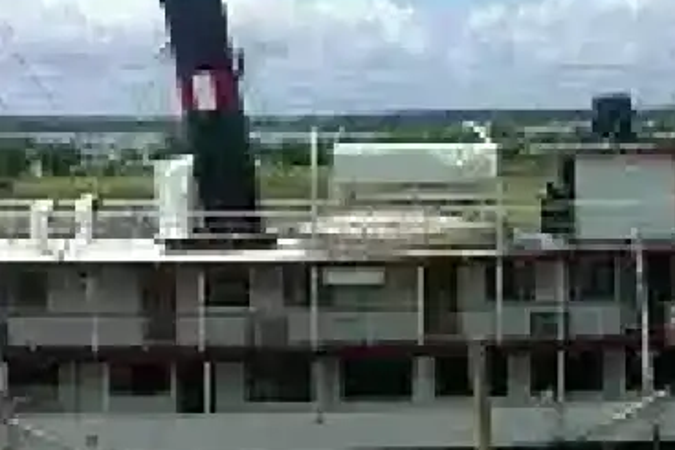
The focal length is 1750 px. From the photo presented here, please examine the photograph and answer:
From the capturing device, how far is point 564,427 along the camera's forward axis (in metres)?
22.0

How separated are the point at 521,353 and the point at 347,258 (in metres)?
2.57

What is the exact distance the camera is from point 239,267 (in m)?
22.8

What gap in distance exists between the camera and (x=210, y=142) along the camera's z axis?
25.7 m

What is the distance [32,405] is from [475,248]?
6.25 metres

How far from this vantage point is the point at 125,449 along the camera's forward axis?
22.6 metres

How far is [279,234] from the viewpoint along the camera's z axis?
23527 millimetres

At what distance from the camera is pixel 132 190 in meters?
70.9

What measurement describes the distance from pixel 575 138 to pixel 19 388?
8.30m

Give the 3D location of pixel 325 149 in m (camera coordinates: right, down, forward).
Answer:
(-0.17, -1.11, 26.11)

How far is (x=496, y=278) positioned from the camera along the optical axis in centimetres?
2256

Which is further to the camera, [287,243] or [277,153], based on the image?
[277,153]

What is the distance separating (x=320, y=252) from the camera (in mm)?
22916

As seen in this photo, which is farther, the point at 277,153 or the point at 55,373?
the point at 277,153

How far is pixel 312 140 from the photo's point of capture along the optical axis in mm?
23812

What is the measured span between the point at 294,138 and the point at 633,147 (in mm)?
5110

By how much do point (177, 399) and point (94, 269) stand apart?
2013mm

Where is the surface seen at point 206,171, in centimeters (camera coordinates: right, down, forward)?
(-190, -77, 2565)

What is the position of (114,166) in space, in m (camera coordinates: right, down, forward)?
(-6.04, -1.58, 48.21)

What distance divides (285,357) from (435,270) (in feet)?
7.43

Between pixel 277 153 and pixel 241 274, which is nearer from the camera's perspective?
pixel 241 274
